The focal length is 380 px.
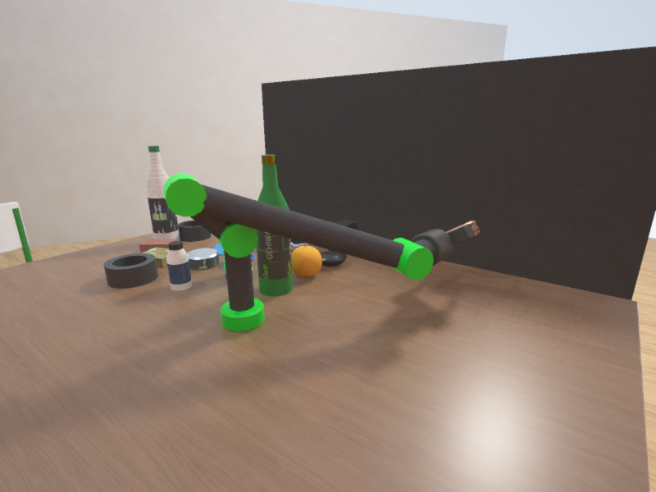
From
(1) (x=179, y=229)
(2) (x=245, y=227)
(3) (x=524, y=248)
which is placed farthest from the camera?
(1) (x=179, y=229)

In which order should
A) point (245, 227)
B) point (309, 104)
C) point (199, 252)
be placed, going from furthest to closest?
point (309, 104), point (199, 252), point (245, 227)

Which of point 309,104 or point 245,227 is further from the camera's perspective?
point 309,104

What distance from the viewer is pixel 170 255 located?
33.24 inches

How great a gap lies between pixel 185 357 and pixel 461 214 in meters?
0.951

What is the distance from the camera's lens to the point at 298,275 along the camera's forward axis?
0.921 m

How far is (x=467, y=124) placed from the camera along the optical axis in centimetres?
114.9

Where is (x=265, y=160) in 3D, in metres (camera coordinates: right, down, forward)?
(-0.127, -0.173, 0.763)

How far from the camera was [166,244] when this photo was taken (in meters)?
1.115

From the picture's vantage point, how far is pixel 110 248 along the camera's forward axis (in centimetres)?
116.5

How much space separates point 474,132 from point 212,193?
2.848 feet

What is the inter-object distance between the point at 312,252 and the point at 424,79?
0.703 metres

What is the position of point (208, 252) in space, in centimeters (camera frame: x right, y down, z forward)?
(-31.9, 1.9, 100.7)

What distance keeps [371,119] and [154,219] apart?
80.1 centimetres

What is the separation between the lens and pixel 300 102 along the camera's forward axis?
150.6 centimetres

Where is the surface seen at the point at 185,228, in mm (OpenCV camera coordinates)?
(-456, -56, 1207)

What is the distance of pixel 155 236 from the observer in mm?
1182

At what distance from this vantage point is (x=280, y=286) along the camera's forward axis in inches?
32.54

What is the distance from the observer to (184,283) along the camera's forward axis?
865mm

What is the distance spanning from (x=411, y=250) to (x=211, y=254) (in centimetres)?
56.5

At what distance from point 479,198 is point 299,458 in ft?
3.249

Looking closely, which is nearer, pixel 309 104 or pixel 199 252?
pixel 199 252

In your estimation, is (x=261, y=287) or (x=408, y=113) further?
(x=408, y=113)
